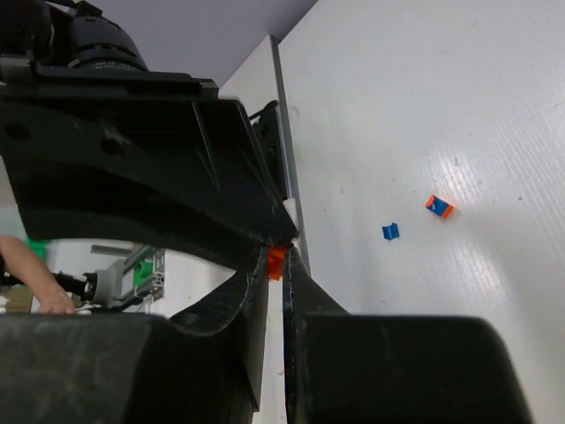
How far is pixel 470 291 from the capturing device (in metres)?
0.335

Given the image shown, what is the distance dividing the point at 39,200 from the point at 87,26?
12.4 cm

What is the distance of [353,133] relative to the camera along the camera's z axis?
0.499 meters

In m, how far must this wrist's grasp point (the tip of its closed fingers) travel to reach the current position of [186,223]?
0.059

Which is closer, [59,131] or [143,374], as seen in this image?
[143,374]

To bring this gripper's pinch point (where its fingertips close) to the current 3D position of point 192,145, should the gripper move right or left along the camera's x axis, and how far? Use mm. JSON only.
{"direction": "left", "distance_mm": 36}

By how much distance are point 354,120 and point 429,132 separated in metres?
0.126

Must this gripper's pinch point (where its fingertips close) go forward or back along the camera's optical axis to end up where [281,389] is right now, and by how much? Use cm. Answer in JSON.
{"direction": "back", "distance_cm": 8.9}

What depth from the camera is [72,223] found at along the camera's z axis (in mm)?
167

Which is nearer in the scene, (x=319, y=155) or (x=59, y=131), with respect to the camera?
(x=59, y=131)

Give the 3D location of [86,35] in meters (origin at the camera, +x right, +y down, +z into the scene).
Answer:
(-0.120, -0.104, 0.204)

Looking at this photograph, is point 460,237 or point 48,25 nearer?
point 48,25

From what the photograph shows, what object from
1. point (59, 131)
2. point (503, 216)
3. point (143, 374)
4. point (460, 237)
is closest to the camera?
point (143, 374)

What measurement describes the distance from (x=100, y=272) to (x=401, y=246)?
98.5 cm

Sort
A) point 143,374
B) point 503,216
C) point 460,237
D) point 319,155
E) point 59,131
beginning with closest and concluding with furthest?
point 143,374 < point 59,131 < point 503,216 < point 460,237 < point 319,155

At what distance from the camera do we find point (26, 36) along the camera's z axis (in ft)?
0.585

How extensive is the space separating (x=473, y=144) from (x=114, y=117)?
0.350 metres

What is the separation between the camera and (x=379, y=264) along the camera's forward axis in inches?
16.60

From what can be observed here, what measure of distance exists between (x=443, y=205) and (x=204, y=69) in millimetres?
652

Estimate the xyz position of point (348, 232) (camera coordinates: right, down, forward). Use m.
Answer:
(0.079, 0.030, 0.468)

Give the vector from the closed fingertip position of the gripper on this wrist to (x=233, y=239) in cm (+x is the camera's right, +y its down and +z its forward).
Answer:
(-2.4, -0.3, 3.4)

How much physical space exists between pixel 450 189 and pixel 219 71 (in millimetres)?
631

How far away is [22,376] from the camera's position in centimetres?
3.0

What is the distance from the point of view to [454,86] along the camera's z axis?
39.5 centimetres

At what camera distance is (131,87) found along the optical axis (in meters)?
0.142

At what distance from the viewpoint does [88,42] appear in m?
0.197

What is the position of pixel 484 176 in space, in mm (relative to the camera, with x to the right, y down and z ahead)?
(197, -35, 349)
